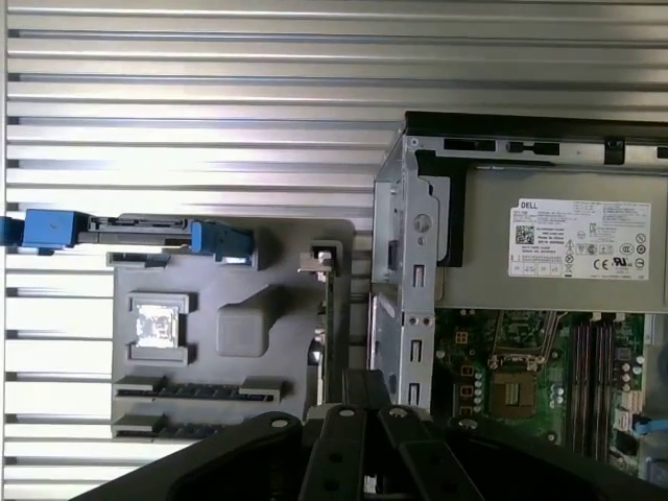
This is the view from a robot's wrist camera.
The distance between the lens and the surface at column 246, row 259 is 33.0 cm.
The surface at column 583, row 336 has a depth from the camera of 36.1 cm.
In the real scene, the surface at column 47, row 394 and the surface at column 594, row 253 are separated by 46.0 cm, point to point.
Given the surface at column 327, row 273 and the surface at column 562, row 358, the farther one from the lens is the surface at column 562, row 358.
